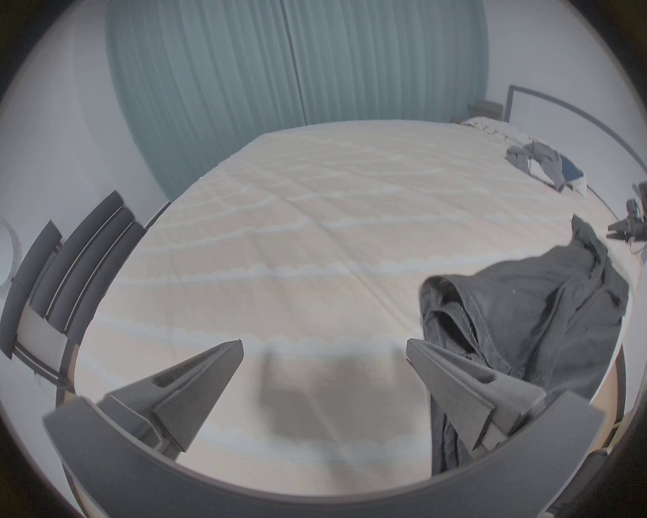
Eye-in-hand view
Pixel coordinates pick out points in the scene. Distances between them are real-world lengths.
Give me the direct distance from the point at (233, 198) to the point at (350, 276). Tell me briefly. roughly 12.0 inches
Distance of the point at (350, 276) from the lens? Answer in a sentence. The depth is 6.7 inches.
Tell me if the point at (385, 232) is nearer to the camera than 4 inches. No
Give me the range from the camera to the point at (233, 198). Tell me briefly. Looks like 13.1 inches.
